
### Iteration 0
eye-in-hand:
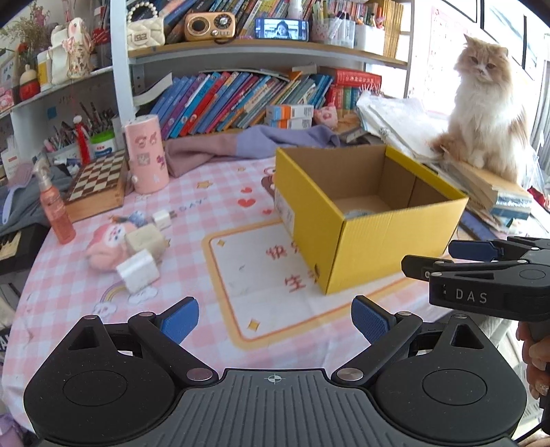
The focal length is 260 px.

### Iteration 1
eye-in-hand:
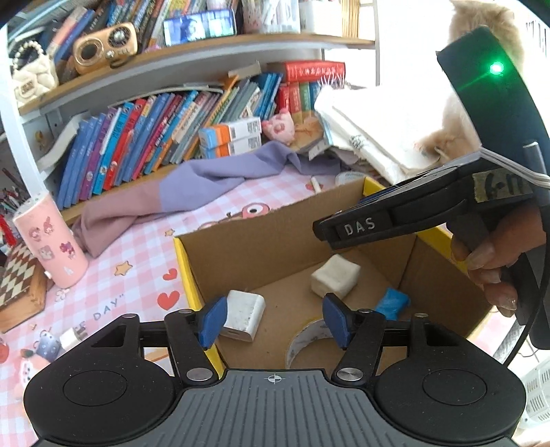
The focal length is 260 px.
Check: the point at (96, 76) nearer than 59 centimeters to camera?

yes

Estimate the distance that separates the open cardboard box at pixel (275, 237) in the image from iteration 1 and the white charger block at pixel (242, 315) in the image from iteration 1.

Around 9.4 centimeters, point to point.

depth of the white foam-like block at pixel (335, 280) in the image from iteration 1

The depth is 29.1 centimeters.

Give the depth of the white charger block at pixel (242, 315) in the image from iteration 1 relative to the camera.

About 26.6 centimeters from the camera.

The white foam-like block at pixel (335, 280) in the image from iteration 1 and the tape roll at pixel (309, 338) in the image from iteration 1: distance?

Looks like 7.5 centimeters.

